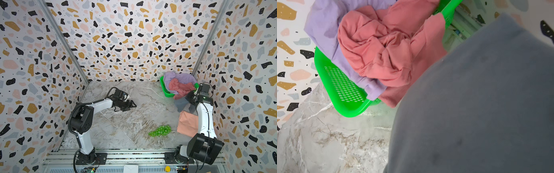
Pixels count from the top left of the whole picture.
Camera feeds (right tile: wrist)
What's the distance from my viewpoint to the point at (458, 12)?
It's 15.3 inches away.
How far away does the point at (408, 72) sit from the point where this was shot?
About 9.0 inches from the camera.
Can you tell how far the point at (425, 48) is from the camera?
The camera is 10.1 inches from the point at (425, 48).
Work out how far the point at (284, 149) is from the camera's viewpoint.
Approximately 18.8 inches.
